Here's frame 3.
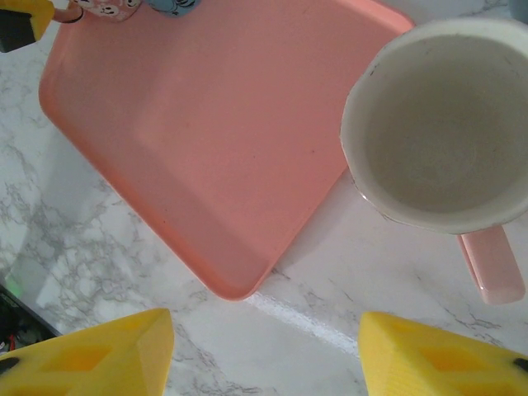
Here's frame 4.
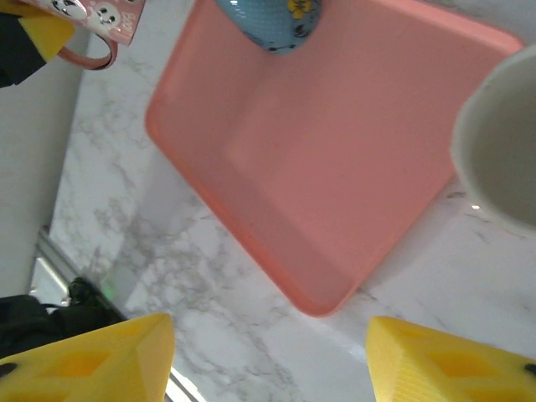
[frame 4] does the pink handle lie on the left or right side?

left

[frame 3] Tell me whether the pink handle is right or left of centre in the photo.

right

